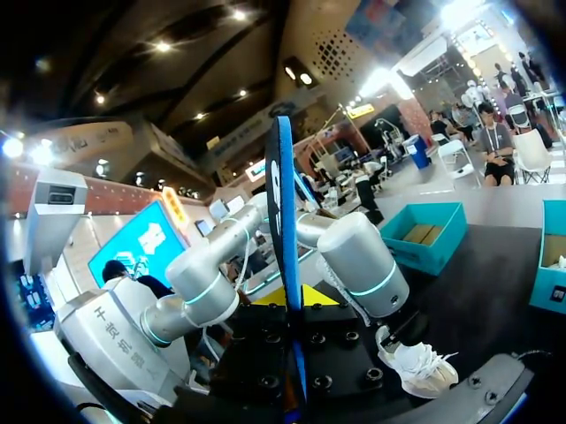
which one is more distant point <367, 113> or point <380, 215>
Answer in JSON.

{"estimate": "point <367, 113>"}

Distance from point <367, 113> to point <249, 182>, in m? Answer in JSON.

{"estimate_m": 5.00}

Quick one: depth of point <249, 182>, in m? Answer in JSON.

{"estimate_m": 6.73}

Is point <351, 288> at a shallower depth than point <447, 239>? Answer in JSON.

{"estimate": true}

